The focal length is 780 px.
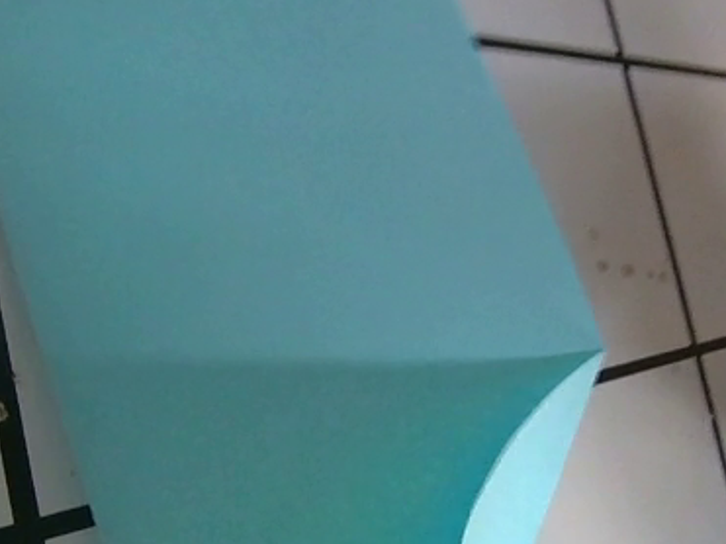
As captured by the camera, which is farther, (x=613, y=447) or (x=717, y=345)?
(x=717, y=345)

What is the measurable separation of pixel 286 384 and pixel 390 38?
0.280 ft

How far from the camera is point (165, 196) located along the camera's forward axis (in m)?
0.16

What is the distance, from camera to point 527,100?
226mm

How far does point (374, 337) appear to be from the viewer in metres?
0.15

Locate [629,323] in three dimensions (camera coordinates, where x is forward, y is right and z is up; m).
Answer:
(0.228, 0.081, -0.016)

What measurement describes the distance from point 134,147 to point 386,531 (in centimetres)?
8.8

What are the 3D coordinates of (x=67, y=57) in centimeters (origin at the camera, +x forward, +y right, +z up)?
(15.6, -5.6, 4.1)

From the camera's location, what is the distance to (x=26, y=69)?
15.1cm

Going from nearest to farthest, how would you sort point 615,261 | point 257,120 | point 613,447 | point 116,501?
point 116,501
point 257,120
point 613,447
point 615,261

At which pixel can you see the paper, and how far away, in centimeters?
(263, 224), 15.9 centimeters

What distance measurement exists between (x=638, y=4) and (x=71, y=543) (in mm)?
247

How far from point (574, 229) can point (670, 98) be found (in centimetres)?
8.1

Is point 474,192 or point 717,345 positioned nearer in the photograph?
point 474,192

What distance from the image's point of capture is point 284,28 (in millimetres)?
177

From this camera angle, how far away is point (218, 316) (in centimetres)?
15.0

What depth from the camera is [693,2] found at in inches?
11.58

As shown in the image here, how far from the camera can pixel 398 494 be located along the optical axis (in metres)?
0.14
